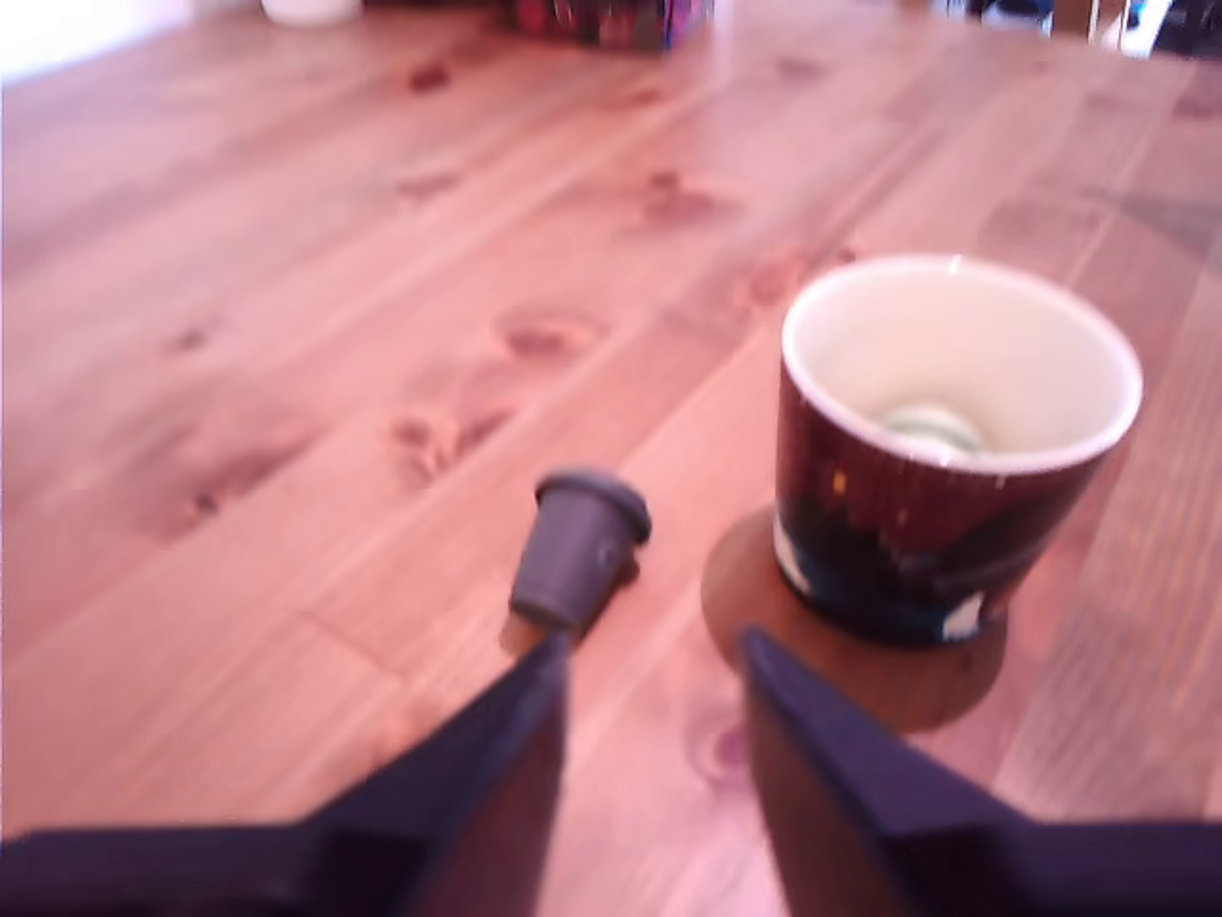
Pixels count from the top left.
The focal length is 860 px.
[request] Compare the depth of the cup at (946, 461) and the pale capsule at (930, 425); which is closer to the camera?
[reply] cup
[request] I need the length of the cup at (946, 461). In centimeters, please. Number only.
[reply] 10.4
